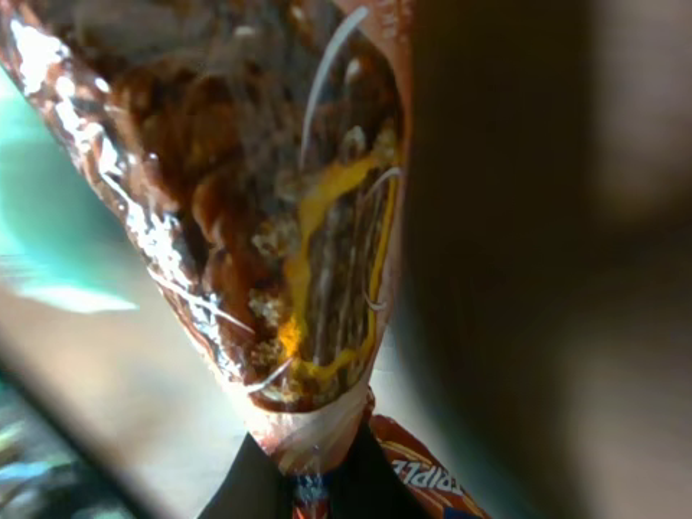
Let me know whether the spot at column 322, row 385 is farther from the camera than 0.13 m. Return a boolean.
false
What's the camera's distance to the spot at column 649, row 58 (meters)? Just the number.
0.066
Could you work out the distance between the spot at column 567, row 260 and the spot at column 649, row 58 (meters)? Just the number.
0.033
